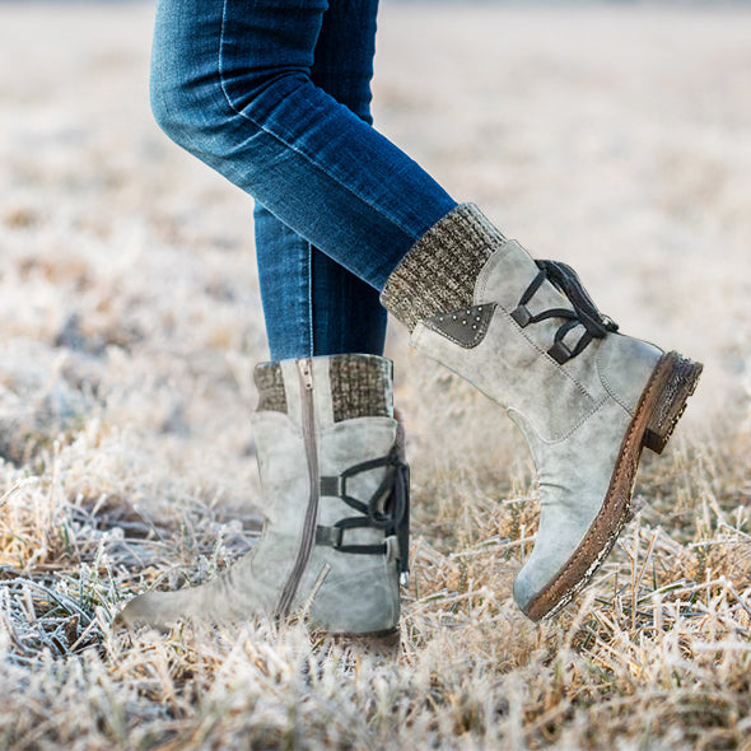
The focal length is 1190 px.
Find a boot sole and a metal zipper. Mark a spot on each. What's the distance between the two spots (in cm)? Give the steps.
Boot sole: at (623, 479), depth ~ 102.9 cm
Metal zipper: at (313, 489), depth ~ 110.7 cm
Difference in the image plane ~ 27.2 cm
Depth difference = 110.7 - 102.9 = 7.8 cm
Straight-line distance = sqrt(difference in the image plane**2 + depth difference**2) = sqrt(27.2**2 + 7.8**2) = 28.3 cm
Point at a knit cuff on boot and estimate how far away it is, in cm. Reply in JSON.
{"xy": [345, 387], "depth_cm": 109.7}
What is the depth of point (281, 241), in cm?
112.2
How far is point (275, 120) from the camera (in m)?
1.013
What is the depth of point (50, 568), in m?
1.242
